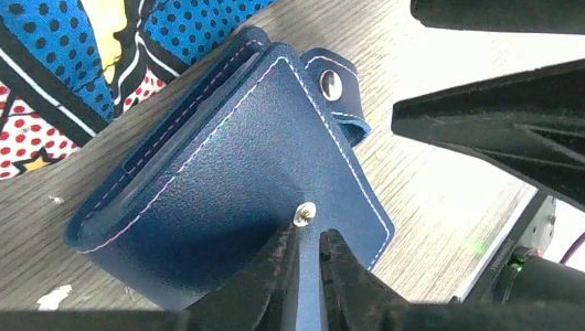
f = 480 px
**Question:** Compare the depth of the spot at (354, 82) and the spot at (227, 145). Which is farther? Reply in plain English.
**Answer:** In terms of distance to the camera, between the spot at (354, 82) and the spot at (227, 145) the larger belongs to the spot at (354, 82).

**Question:** distance from camera to the spot at (66, 68)? Give it in centimeters. Reply in plain English.
**Answer:** The camera sees the spot at (66, 68) at a depth of 9.6cm.

**Question:** At what distance from the camera does the card holder at (221, 174) appear? Give it in centimeters. Reply in plain English.
**Answer:** Looking through the camera, the card holder at (221, 174) is about 12.2cm away.

**Question:** The spot at (233, 82) or the spot at (504, 65): which one is farther away from the camera? Reply in plain English.
**Answer:** Comparing how far the spot at (233, 82) and the spot at (504, 65) are from the camera, the farther is the spot at (504, 65).

**Question:** From the camera's point of view, is the spot at (378, 245) or the spot at (486, 246) farther away? Reply in plain English.
**Answer:** Of the pair the spot at (486, 246) and the spot at (378, 245), the one farther out is the spot at (486, 246).

**Question:** Tell me how far it is between the spot at (354, 82) and the spot at (227, 145). Give it in centimeters. Reply in plain English.
**Answer:** The segment joining the spot at (354, 82) and the spot at (227, 145) has a length of 5.6cm.

